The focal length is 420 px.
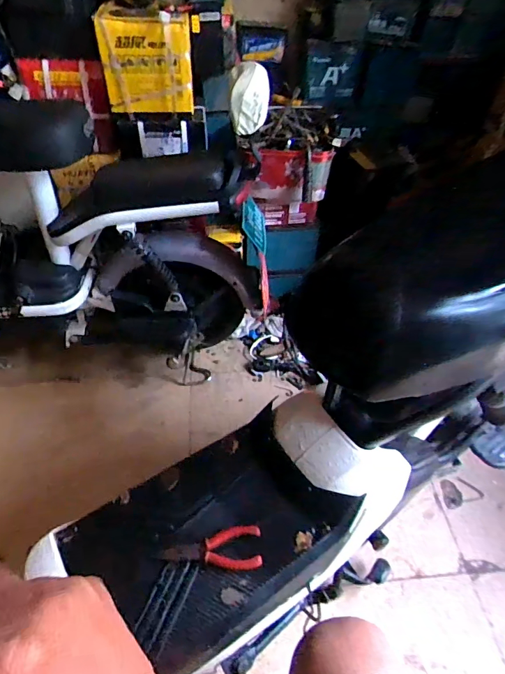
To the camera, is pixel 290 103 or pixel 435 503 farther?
pixel 290 103

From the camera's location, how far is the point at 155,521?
0.615 metres

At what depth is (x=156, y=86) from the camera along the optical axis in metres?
0.945

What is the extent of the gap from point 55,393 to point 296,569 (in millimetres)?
892

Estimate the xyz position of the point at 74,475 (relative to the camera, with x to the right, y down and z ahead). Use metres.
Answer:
(-0.459, 0.358, 1.079)

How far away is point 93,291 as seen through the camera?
44.36 inches

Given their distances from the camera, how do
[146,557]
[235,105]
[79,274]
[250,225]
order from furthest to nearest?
[79,274] → [250,225] → [235,105] → [146,557]

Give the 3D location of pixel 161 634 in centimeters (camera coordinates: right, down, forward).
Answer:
(-11.4, 37.2, 52.1)

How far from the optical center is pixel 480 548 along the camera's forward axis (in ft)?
3.358

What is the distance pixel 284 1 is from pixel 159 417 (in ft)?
4.197

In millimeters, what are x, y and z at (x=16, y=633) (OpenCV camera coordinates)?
(-85, 107, 151)

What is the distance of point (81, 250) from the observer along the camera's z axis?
1.051 meters

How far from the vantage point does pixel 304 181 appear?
1.025 meters

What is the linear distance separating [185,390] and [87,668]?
3.584 ft

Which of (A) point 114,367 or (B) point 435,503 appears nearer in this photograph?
(B) point 435,503

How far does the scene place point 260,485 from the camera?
649 mm

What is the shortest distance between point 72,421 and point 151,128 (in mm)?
792

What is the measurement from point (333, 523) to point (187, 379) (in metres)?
0.751

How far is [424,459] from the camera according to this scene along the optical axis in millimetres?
803

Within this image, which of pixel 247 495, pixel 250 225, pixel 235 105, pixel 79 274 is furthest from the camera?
pixel 79 274

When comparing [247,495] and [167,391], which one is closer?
[247,495]

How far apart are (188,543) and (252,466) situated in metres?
0.149

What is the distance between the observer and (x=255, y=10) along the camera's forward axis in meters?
1.271
